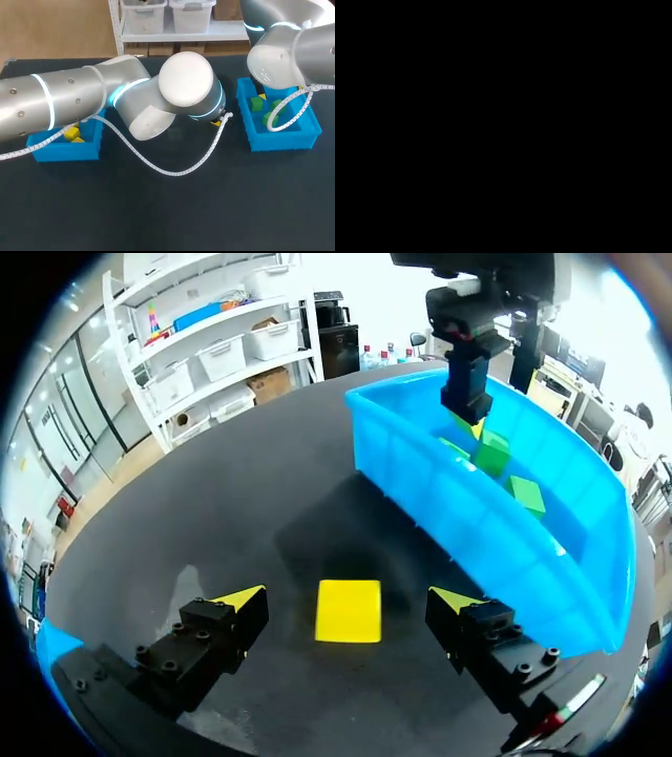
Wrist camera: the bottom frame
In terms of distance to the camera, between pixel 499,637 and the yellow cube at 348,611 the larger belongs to the yellow cube at 348,611.
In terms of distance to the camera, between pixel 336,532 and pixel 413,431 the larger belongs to pixel 336,532.
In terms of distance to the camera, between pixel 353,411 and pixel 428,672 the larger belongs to pixel 353,411.
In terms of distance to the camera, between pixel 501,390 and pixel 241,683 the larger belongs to pixel 501,390.
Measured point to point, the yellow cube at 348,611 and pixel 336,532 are 7.0 cm apart.
